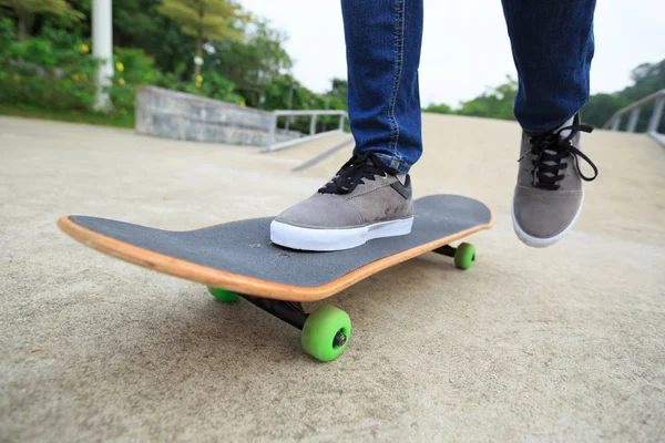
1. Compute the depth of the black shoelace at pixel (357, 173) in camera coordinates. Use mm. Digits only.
753
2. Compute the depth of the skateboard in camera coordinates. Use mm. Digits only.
575
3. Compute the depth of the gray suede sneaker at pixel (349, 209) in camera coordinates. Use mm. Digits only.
697
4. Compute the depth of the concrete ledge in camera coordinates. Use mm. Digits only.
4806
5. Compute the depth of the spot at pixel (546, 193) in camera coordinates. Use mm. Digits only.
872
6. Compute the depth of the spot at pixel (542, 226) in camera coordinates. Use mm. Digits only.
865
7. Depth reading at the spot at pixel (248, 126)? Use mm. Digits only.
5545
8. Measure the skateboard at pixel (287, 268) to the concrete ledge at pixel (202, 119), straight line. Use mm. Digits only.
4618
